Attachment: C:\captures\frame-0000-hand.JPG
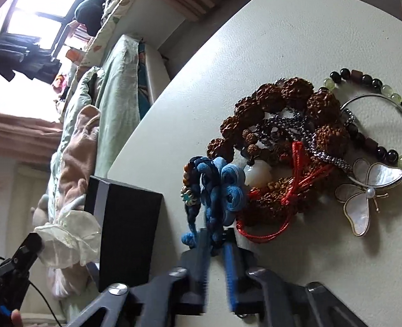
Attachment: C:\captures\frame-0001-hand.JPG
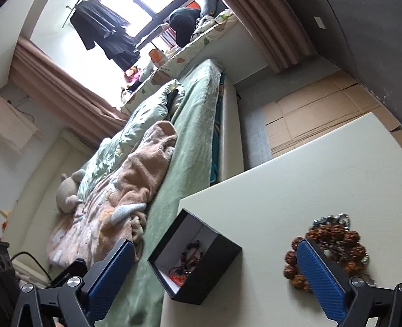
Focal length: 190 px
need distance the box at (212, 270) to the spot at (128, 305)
Approximately 27.2 centimeters.
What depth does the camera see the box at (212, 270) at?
It's roughly 23.7 centimeters from the lens.
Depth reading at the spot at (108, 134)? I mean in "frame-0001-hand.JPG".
The camera is 211.6 centimeters from the spot at (108, 134).
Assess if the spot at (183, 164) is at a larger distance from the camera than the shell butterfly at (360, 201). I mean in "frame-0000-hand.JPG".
yep
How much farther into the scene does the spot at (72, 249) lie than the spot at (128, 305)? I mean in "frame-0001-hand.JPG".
It's 49.8 centimeters deeper.
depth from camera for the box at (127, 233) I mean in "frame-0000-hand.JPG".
The depth is 16.8 centimeters.
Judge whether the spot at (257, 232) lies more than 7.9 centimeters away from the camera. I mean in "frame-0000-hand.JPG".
yep
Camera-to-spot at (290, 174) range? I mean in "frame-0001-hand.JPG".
28.3 centimeters.
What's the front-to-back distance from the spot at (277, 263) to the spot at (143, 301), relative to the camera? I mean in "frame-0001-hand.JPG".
I'd say 10.1 centimeters.
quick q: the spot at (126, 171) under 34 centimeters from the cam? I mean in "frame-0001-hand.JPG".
nope
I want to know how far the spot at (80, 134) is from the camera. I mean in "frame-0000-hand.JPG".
Looks like 52.2 centimeters.
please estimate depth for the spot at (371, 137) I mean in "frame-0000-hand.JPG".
Depth: 7.3 centimeters.
